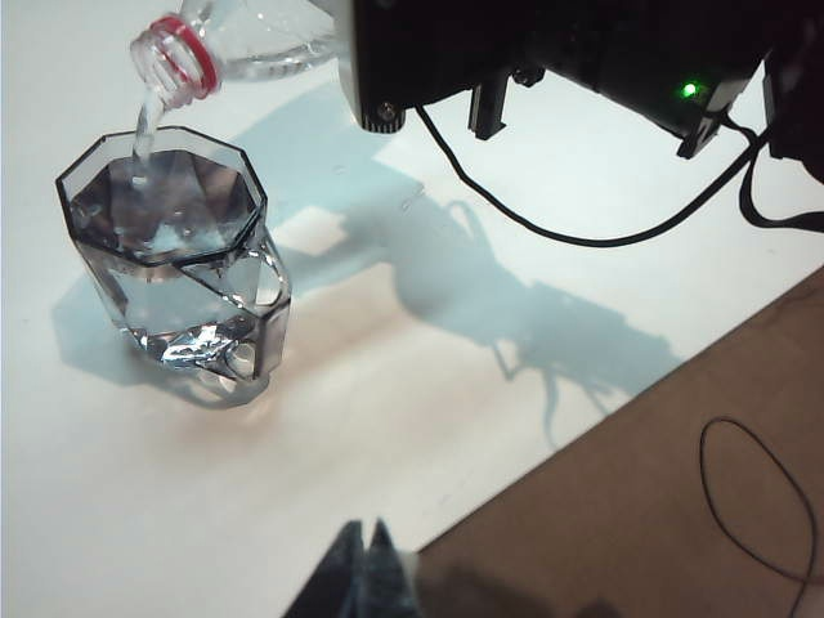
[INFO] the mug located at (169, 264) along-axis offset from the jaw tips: 5 inches.
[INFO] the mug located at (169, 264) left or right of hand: Left.
